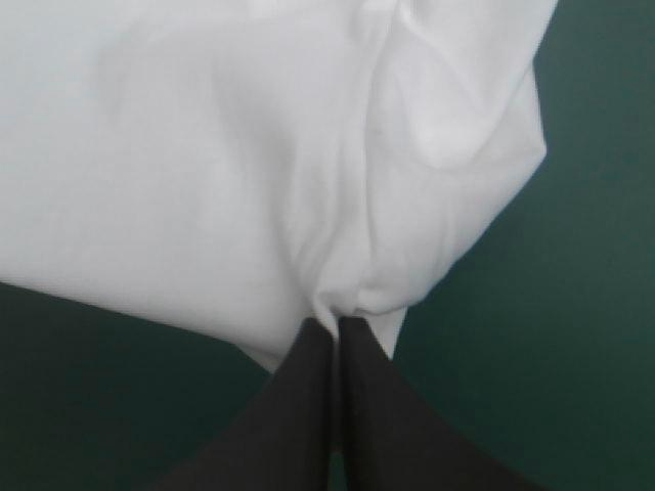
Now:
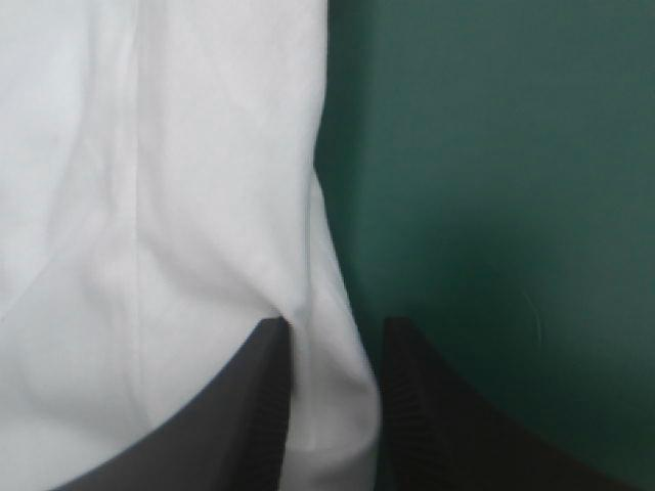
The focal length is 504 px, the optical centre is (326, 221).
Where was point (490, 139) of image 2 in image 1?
[625, 157]
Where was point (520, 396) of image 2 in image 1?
[581, 317]
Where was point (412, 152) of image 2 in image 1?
[568, 150]
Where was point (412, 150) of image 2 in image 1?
[569, 149]
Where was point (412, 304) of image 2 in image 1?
[533, 249]
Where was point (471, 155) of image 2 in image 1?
[607, 164]
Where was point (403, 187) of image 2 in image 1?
[553, 172]
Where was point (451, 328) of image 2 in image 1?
[553, 270]
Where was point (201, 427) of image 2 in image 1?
on the gripper
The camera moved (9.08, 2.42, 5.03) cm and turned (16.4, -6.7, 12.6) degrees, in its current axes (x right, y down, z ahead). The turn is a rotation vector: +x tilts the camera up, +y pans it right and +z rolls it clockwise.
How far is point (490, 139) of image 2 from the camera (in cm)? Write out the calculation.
Same point in image 1: (625, 157)
Lens distortion: small
Without the rotation = (625, 157) rotated by (-16.4, 6.7, -12.6) degrees = (698, 227)
Shift in x = 698 - 490 = 208 px
Pixels from centre = 698 - 326 = 372 px
Depth = (focal length * move right - pixels from centre * move ahead) / shift = (504 * 9.08 - 372 * 5.03) / 208 = (4576.32 - 1871.16) / 208 = 2705.16 / 208 = 13.0 cm
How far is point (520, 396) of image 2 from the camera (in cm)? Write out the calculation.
Same point in image 1: (581, 317)
Lens distortion: small
Without the rotation = (581, 317) rotated by (-16.4, 6.7, -12.6) degrees = (723, 414)
Shift in x = 723 - 520 = 203 px
Pixels from centre = 723 - 326 = 397 px
Depth = (focal length * move right - pixels from centre * move ahead) / shift = (504 * 9.08 - 397 * 5.03) / 203 = (4576.32 - 1996.91) / 203 = 2579.41 / 203 = 12.7 cm
